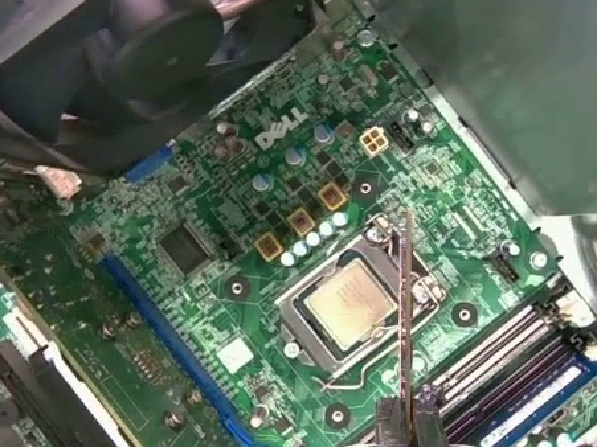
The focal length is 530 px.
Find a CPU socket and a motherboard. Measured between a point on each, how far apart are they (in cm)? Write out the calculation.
CPU socket: pixel (339, 310), depth ~ 23.8 cm
Motherboard: pixel (207, 294), depth ~ 24.2 cm
Gap in the image plane ~ 6.2 cm
Depth gap = 24.2 - 23.8 = 0.4 cm
Total distance = sqrt(gap in the image plane**2 + depth gap**2) = sqrt(6.2**2 + 0.4**2) = 6.2 cm
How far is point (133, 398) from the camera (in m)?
0.181
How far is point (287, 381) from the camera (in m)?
0.242
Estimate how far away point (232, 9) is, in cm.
16.5
